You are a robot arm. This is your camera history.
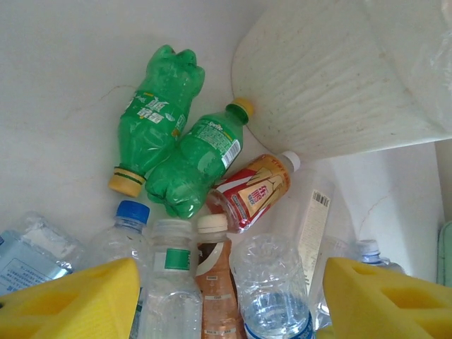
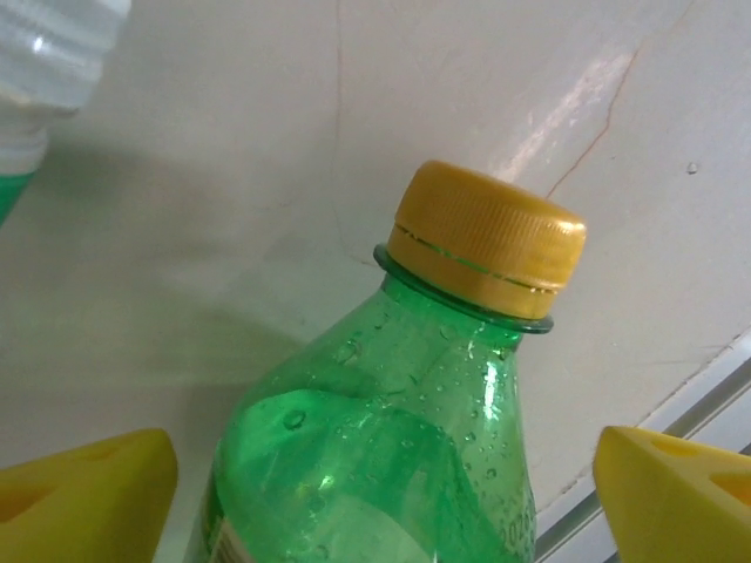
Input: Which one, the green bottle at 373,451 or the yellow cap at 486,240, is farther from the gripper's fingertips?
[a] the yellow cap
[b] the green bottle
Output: [a]
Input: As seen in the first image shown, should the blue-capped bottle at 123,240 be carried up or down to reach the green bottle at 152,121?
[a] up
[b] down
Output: [a]
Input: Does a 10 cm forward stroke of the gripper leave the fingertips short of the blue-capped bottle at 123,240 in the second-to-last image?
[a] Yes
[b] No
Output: [a]
